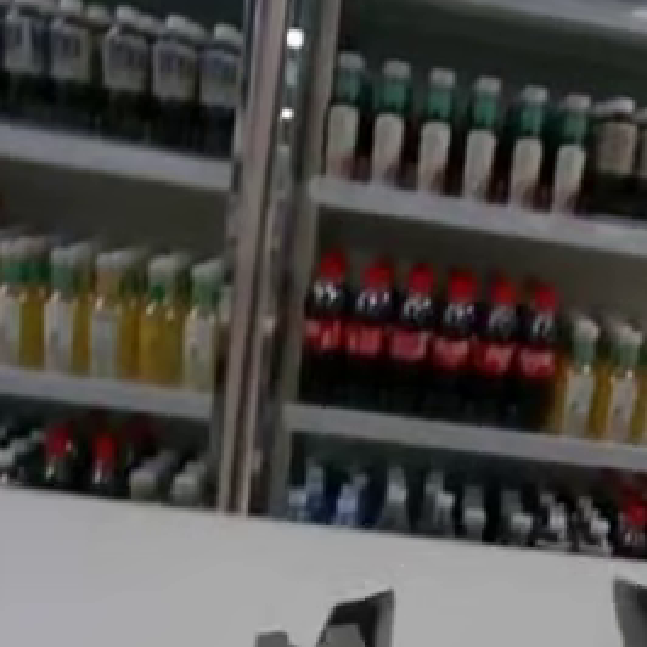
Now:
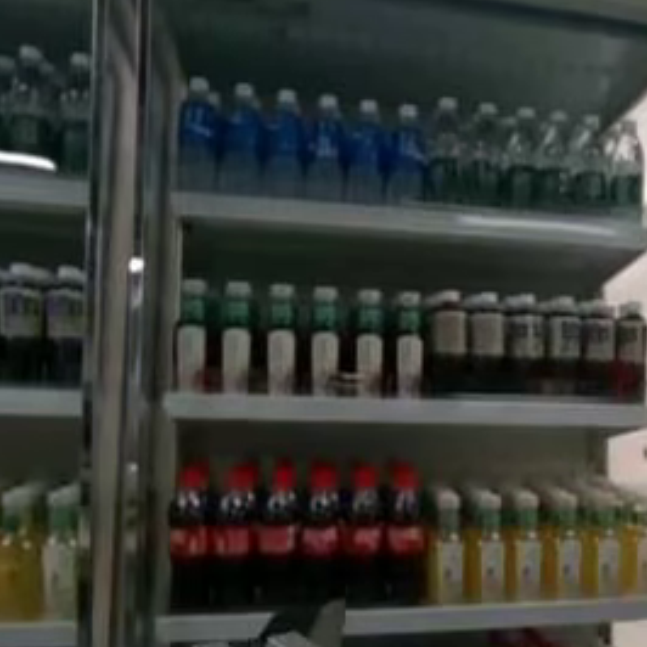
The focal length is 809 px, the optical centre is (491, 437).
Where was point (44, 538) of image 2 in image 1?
[187, 310]
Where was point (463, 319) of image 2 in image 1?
[633, 135]
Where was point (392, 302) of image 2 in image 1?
[559, 105]
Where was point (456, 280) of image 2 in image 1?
[633, 88]
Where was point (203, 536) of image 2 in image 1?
[336, 330]
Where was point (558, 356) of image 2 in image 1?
out of view
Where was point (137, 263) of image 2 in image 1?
[295, 34]
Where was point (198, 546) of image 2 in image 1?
[330, 339]
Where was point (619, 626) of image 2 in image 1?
out of view
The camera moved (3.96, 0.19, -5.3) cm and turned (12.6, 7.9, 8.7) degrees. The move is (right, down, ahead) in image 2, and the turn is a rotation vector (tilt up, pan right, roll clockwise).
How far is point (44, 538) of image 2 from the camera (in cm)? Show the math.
In image 1: (187, 310)
Lens distortion: small
With the camera's turn undone = (187, 310) rotated by (-12.6, -7.9, -8.7) degrees = (50, 545)
Parallax in y = 545 - 538 = 7 px, too small to triangulate
Depth ~ 125.5 cm
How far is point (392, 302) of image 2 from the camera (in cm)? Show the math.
In image 1: (559, 105)
Lens distortion: small
With the camera's turn undone = (559, 105) rotated by (-12.6, -7.9, -8.7) degrees = (412, 300)
Parallax in x = 412 - 392 = 20 px
Pixels from centre = 412 - 491 = -79 px
Depth = (focal length * move right - pixels from centre * move ahead) / parallax = (809 * 3.96 - (-79) * (-5.3)) / 20 = (3203.64 - 418.7) / 20 = 2784.94 / 20 = 139.2 cm
